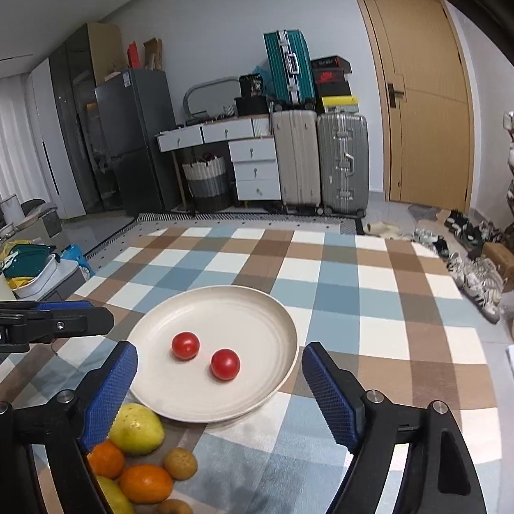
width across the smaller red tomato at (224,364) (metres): 0.029
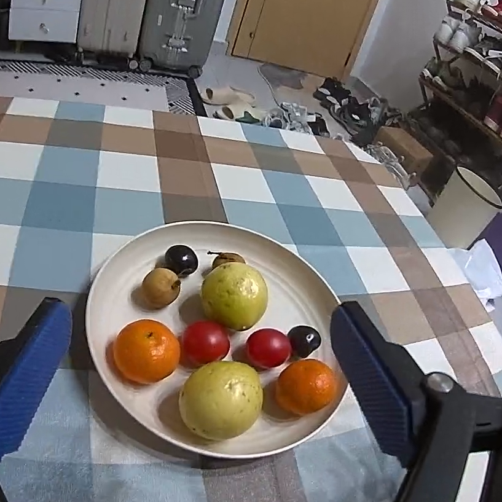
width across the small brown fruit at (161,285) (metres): 0.029
